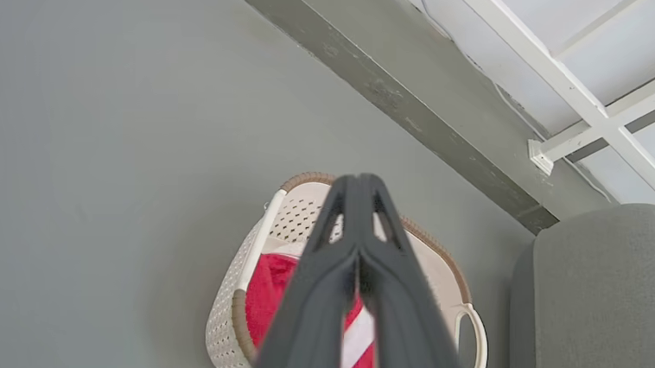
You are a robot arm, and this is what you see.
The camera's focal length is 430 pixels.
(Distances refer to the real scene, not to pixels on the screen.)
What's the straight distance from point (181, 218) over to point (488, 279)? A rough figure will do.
Approx. 22 in.
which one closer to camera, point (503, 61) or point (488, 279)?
Point (488, 279).
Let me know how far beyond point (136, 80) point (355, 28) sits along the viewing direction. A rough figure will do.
Approx. 9 in.
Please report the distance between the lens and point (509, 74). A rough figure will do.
Approx. 42 in.
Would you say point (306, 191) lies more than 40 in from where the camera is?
Nope.
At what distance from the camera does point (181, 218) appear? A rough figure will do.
Approx. 20 in.
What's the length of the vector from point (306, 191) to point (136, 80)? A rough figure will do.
Approx. 11 in.
